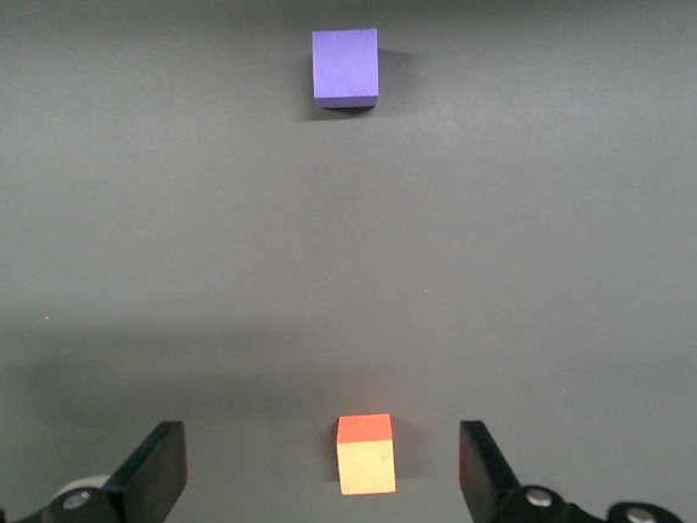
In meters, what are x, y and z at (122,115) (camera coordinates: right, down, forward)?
(-0.246, -0.159, 0.507)

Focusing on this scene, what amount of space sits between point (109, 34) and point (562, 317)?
583 mm

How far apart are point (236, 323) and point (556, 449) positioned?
0.410 metres

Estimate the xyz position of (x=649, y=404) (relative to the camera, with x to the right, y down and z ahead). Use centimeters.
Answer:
(35.1, 16.7, 54.1)

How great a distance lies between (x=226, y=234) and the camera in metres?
0.525

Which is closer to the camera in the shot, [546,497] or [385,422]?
[546,497]

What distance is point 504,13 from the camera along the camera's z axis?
48.2 centimetres

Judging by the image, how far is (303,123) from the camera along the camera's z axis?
504 mm

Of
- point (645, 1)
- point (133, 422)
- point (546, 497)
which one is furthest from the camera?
point (133, 422)

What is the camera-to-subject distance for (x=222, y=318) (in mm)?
540

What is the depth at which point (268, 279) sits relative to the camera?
53.1 centimetres

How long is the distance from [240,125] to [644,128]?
1.405 ft

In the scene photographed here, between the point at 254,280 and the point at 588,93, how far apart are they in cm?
41.1

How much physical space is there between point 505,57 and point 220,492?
603 millimetres

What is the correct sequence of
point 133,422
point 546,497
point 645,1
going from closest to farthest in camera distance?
point 546,497 → point 645,1 → point 133,422

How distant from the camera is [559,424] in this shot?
54.8 centimetres

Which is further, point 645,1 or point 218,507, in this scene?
point 218,507

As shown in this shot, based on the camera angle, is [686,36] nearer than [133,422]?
Yes

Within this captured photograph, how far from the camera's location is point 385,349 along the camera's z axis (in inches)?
21.25

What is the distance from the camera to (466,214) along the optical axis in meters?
0.514

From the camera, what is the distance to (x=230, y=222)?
0.522m

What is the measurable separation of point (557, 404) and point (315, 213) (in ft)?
1.176

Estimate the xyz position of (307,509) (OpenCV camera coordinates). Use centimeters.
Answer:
(-5.2, 31.0, 57.5)
